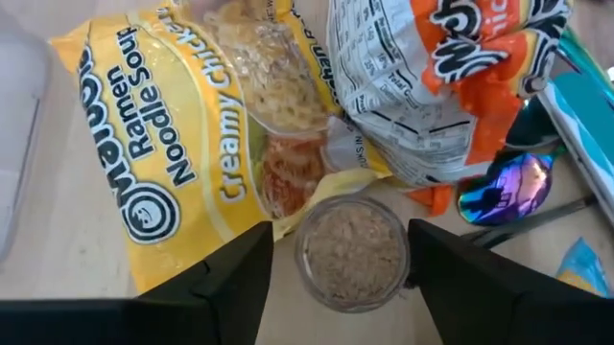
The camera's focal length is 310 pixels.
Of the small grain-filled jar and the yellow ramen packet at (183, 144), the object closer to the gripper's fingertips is the small grain-filled jar.
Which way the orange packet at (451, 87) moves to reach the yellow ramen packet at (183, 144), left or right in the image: left.
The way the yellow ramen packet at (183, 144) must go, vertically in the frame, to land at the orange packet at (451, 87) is up.
